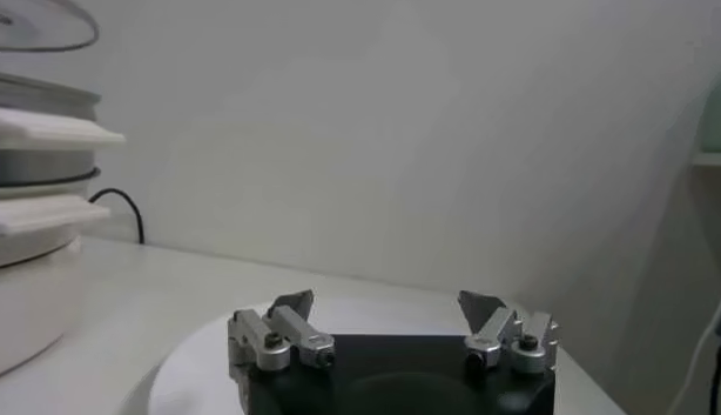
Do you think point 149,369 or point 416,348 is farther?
point 149,369

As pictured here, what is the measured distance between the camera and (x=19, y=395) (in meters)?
0.28

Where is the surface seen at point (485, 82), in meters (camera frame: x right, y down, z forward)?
(0.182, -0.181, 0.554)

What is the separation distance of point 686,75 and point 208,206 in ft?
2.42

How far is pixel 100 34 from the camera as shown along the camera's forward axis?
0.59 m

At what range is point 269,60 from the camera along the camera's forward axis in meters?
0.58

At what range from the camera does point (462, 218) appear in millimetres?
589

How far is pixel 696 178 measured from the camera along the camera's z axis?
554mm

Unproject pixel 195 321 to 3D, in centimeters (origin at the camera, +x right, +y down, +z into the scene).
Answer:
(-17.7, 12.2, 41.4)

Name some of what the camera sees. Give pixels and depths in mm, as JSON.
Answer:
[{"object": "steamer", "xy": [25, 166], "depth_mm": 266}]

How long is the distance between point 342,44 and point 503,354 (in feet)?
1.69

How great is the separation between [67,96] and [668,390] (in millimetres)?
871

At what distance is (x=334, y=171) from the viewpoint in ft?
1.95

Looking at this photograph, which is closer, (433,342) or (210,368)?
(433,342)

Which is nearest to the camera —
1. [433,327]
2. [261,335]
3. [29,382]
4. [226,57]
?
[261,335]

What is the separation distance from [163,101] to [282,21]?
22.1 centimetres

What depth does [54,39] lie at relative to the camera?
0.60 metres

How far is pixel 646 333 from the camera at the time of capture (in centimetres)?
59.5
